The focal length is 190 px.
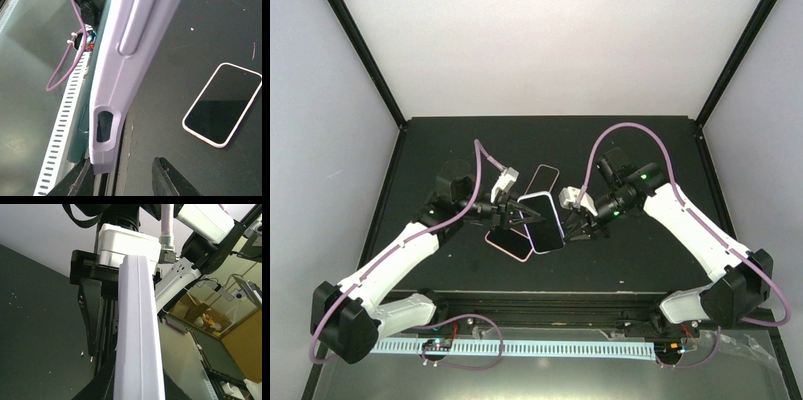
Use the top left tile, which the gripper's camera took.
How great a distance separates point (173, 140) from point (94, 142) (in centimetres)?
27.6

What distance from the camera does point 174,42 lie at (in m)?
0.43

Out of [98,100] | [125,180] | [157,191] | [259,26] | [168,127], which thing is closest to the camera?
[98,100]

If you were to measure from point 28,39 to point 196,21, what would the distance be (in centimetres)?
47.7

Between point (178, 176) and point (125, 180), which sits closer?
point (178, 176)

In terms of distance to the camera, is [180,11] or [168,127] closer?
[168,127]

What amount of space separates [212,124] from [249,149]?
63 mm

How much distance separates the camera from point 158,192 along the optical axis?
0.09 m

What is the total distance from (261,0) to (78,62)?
427 mm

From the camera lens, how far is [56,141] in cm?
38.4

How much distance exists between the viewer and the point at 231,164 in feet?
0.97

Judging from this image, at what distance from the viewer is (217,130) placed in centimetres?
31.6

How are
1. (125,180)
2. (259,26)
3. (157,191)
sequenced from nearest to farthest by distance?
(157,191), (125,180), (259,26)

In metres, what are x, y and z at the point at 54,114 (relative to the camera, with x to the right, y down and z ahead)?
(-0.170, 0.037, 0.415)

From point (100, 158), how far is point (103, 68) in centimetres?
4.5

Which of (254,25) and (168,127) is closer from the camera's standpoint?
(168,127)

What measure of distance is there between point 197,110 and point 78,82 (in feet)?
0.86

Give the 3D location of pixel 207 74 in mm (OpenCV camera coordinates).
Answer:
(144, -45, 378)

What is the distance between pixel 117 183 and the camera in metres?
0.32

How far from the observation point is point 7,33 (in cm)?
62.1

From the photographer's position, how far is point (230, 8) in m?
0.44

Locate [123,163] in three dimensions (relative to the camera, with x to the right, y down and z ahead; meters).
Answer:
(-0.013, 0.113, 0.334)

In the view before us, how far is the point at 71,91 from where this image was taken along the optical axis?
0.43 meters
